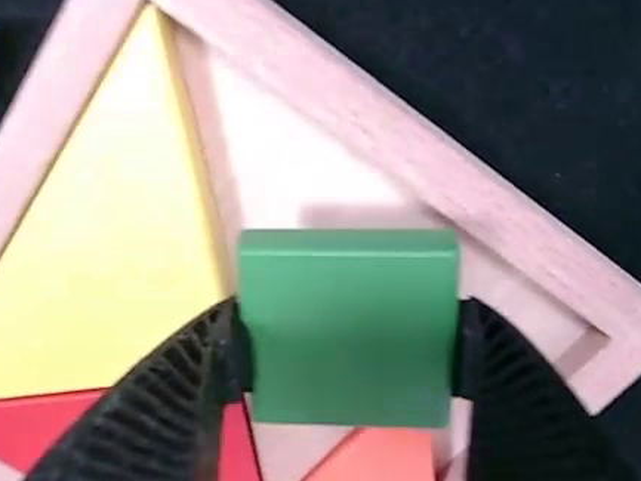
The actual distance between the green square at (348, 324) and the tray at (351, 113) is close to 3.7 centimeters.
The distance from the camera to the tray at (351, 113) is 11.8 centimeters.
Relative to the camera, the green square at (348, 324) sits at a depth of 11.6 centimeters.
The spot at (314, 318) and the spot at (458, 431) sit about 5.6 centimeters from each other.
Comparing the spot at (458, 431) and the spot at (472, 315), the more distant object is the spot at (458, 431).
